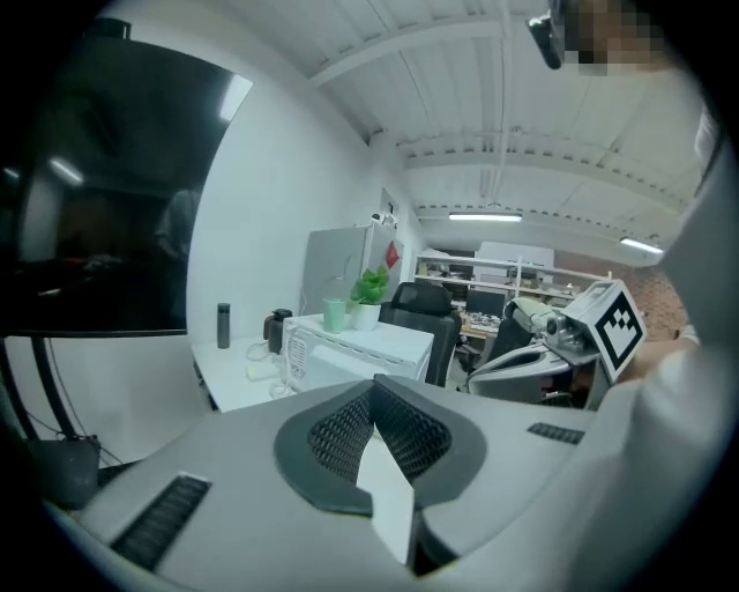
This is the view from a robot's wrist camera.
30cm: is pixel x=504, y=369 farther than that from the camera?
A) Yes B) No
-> B
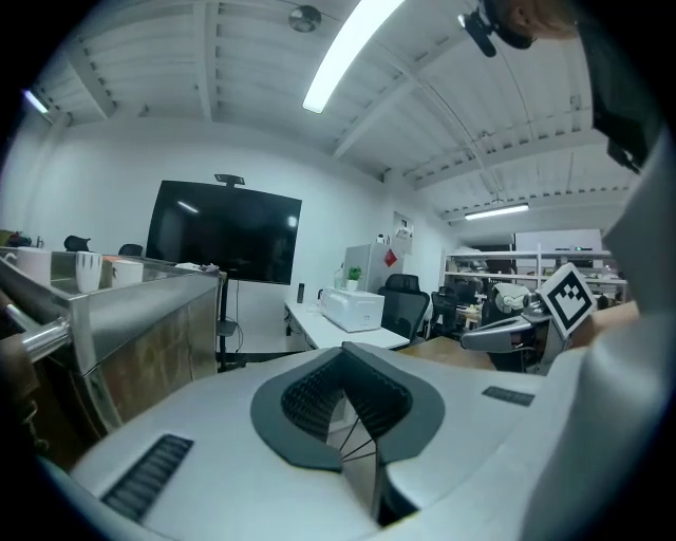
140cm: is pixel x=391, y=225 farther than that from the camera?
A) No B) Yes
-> B
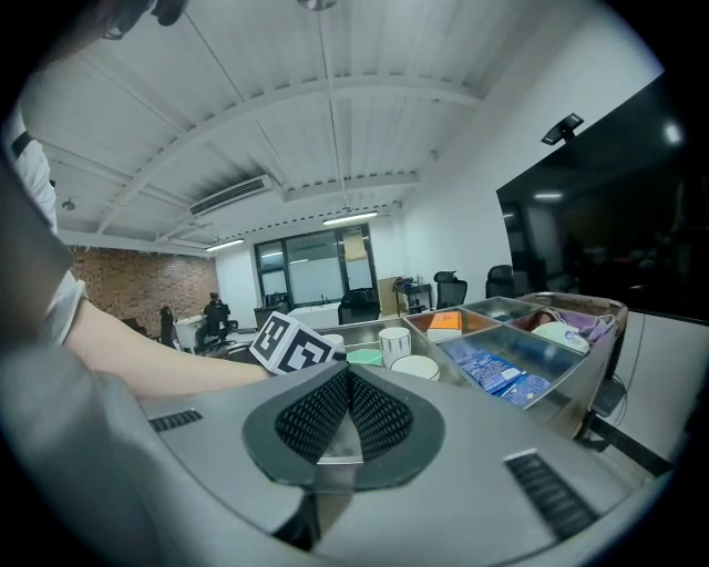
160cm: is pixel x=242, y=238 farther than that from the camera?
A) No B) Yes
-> B
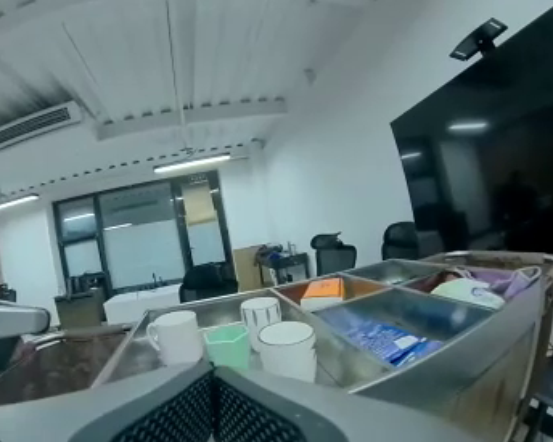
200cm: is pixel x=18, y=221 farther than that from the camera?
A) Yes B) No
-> A
